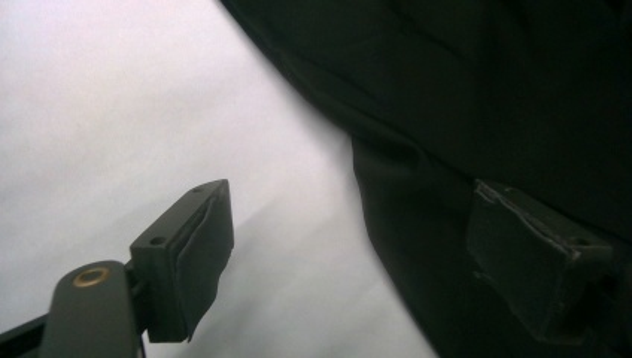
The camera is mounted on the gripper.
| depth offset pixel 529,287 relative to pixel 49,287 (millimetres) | -33 |
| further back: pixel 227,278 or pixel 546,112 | pixel 546,112 |
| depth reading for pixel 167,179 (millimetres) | 123 |
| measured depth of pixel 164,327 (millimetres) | 63 |
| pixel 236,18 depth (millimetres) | 162 |
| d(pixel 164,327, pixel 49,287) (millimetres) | 69 |
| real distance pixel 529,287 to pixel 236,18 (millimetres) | 164 |
